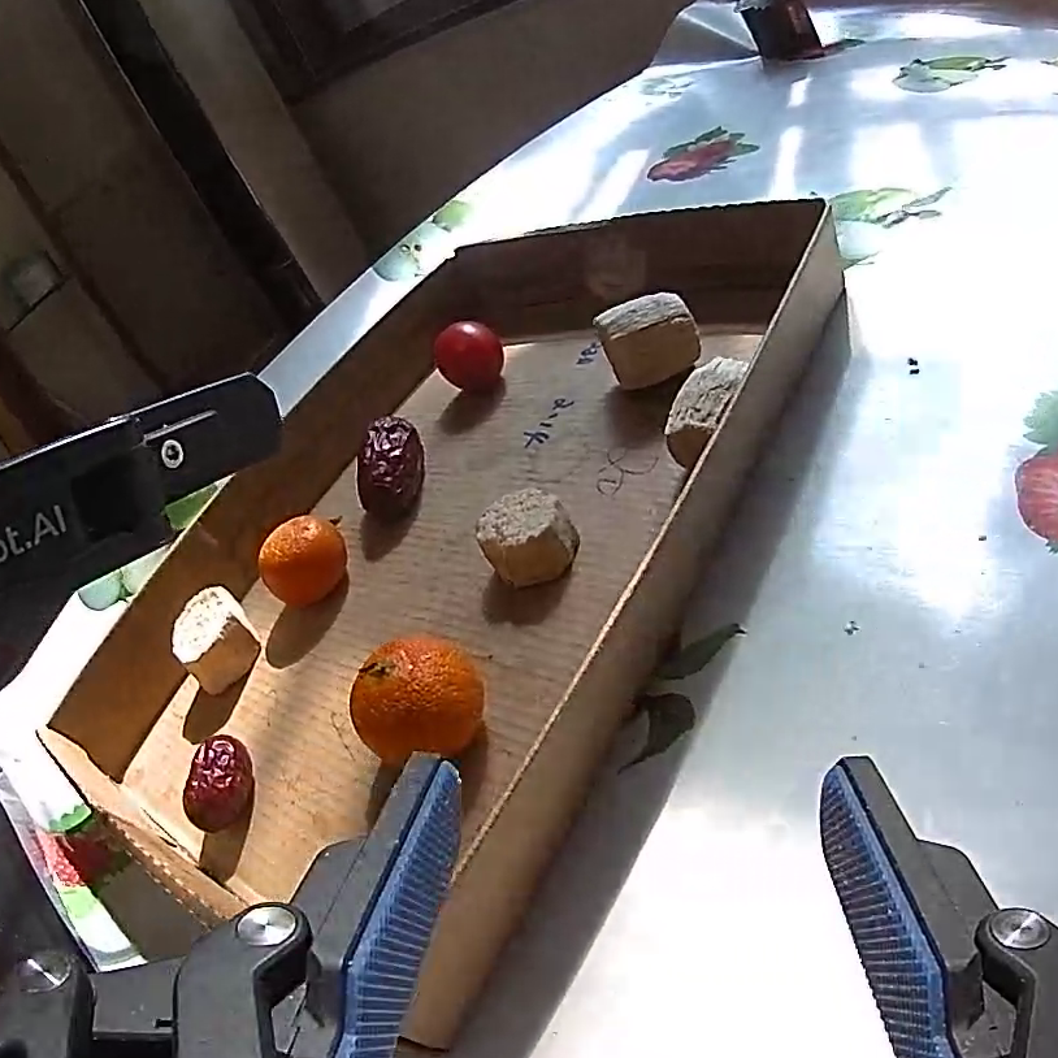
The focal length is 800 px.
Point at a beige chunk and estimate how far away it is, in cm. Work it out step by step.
Location: (651, 335)
Edge pixels: (605, 357), (695, 321)
Apparent size = √((695 − 605)² + (357 − 321)²) = 97 px
True size ≈ 3.4 cm
Distance = focal length × true size / apparent size = 800 × 3.4 / 97 = 28.0 cm
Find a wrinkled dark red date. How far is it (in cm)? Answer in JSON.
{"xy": [391, 454], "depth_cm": 28.6}
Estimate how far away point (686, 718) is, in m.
0.194
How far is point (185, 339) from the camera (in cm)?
176.6
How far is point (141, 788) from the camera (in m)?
0.249
